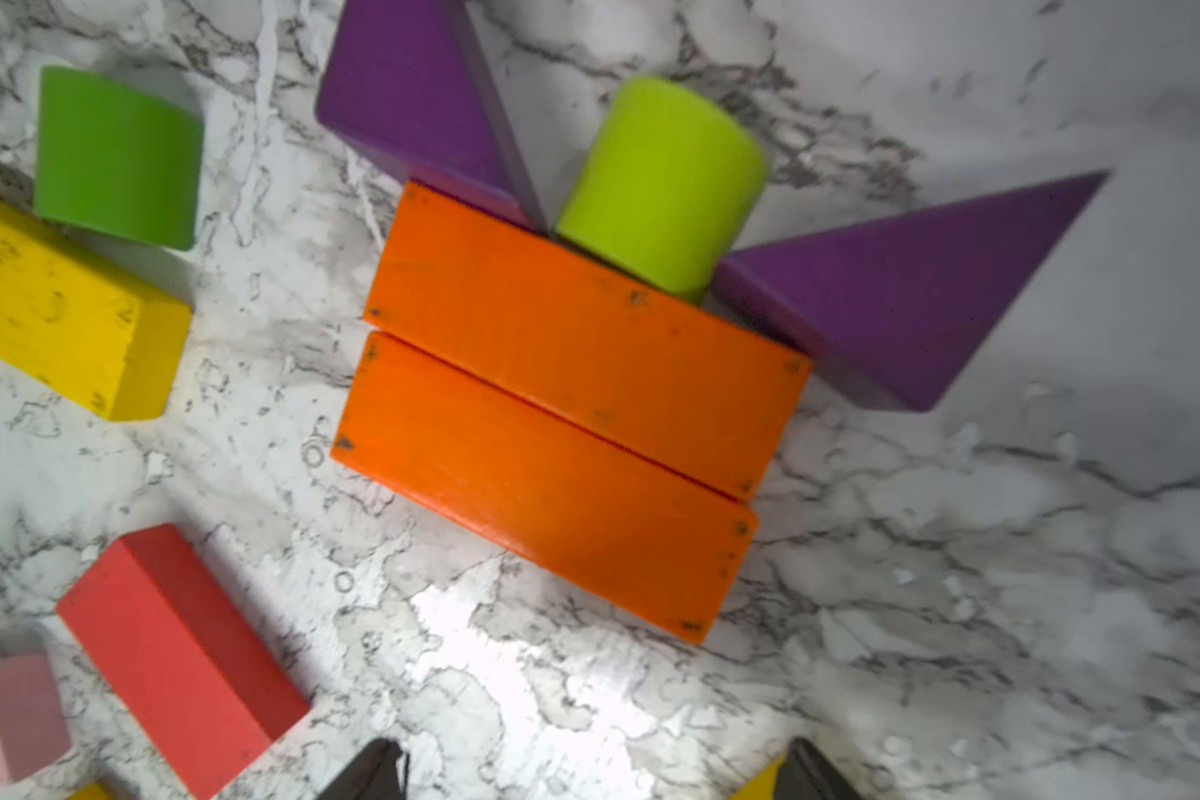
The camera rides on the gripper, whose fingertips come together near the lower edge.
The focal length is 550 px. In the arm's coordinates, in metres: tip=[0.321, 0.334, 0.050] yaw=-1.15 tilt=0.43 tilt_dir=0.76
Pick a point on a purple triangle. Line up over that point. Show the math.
Purple triangle: pixel (413, 95)
Where the gripper would land: (620, 688)
Gap right in the image ≈ -0.033 m
Gap up in the image ≈ 0.110 m
Image right, in the arm's axes = (cos(yaw), sin(yaw)) = (cos(-1.15), sin(-1.15)) = (0.408, -0.913)
Image up, in the arm's axes = (-sin(yaw), cos(yaw)) = (0.913, 0.408)
Move = gap right · image right + gap up · image up = -0.033 · (0.408, -0.913) + 0.110 · (0.913, 0.408) = (0.087, 0.075) m
New position = tip + move = (0.321, 0.334) + (0.087, 0.075) = (0.408, 0.409) m
Distance to move = √(0.087² + 0.075²) = 0.115 m
Lined up to begin with (within 0.02 m)? 0.115 ≥ 0.02, so no
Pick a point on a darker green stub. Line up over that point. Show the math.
Darker green stub: pixel (117, 157)
Where the gripper would land: (620, 688)
Gap right in the image ≈ -0.114 m
Gap up in the image ≈ 0.113 m
Image right, in the arm's axes = (cos(yaw), sin(yaw)) = (cos(-1.15), sin(-1.15)) = (0.408, -0.913)
Image up, in the arm's axes = (-sin(yaw), cos(yaw)) = (0.913, 0.408)
Move = gap right · image right + gap up · image up = -0.114 · (0.408, -0.913) + 0.113 · (0.913, 0.408) = (0.057, 0.150) m
New position = tip + move = (0.321, 0.334) + (0.057, 0.150) = (0.378, 0.484) m
Distance to move = √(0.057² + 0.150²) = 0.160 m
Lined up to begin with (within 0.02 m)? 0.160 ≥ 0.02, so no
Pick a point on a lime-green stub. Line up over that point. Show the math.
Lime-green stub: pixel (663, 182)
Where the gripper would land: (620, 688)
Gap right in the image ≈ 0.010 m
Gap up in the image ≈ 0.100 m
Image right, in the arm's axes = (cos(yaw), sin(yaw)) = (cos(-1.15), sin(-1.15)) = (0.408, -0.913)
Image up, in the arm's axes = (-sin(yaw), cos(yaw)) = (0.913, 0.408)
Move = gap right · image right + gap up · image up = 0.010 · (0.408, -0.913) + 0.100 · (0.913, 0.408) = (0.095, 0.032) m
New position = tip + move = (0.321, 0.334) + (0.095, 0.032) = (0.416, 0.366) m
Distance to move = √(0.095² + 0.032²) = 0.100 m
Lined up to begin with (within 0.02 m)? 0.100 ≥ 0.02, so no
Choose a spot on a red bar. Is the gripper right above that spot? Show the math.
Red bar: pixel (180, 657)
Where the gripper would land: (620, 688)
Gap right in the image ≈ -0.106 m
Gap up in the image ≈ 0.005 m
Image right, in the arm's axes = (cos(yaw), sin(yaw)) = (cos(-1.15), sin(-1.15)) = (0.408, -0.913)
Image up, in the arm's axes = (-sin(yaw), cos(yaw)) = (0.913, 0.408)
Move = gap right · image right + gap up · image up = -0.106 · (0.408, -0.913) + 0.005 · (0.913, 0.408) = (-0.039, 0.099) m
New position = tip + move = (0.321, 0.334) + (-0.039, 0.099) = (0.282, 0.433) m
Distance to move = √((-0.039)² + 0.099²) = 0.106 m
Lined up (within 0.02 m)? 0.106 ≥ 0.02, so no
